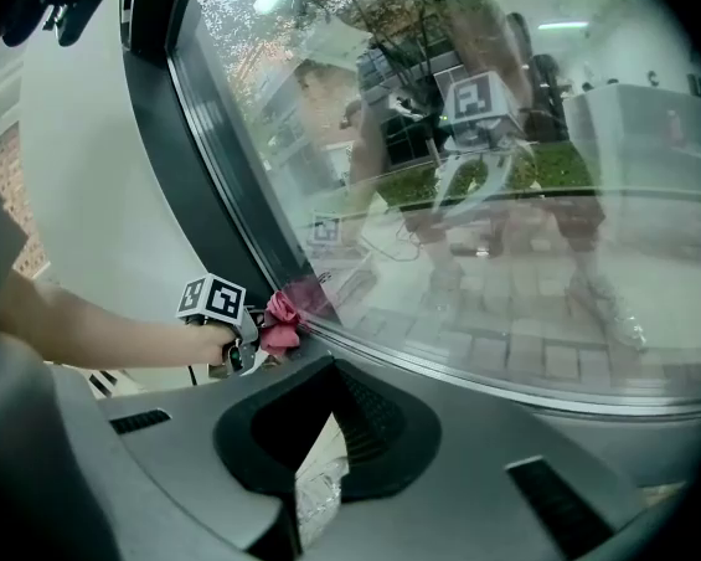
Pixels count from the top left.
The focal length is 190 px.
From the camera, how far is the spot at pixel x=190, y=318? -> 9.1 in
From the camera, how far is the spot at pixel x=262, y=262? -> 15.5 in
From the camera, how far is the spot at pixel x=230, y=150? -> 11.7 in
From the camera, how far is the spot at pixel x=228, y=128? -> 11.0 in
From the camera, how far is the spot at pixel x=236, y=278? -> 14.6 in
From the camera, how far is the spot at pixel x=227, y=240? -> 13.2 in
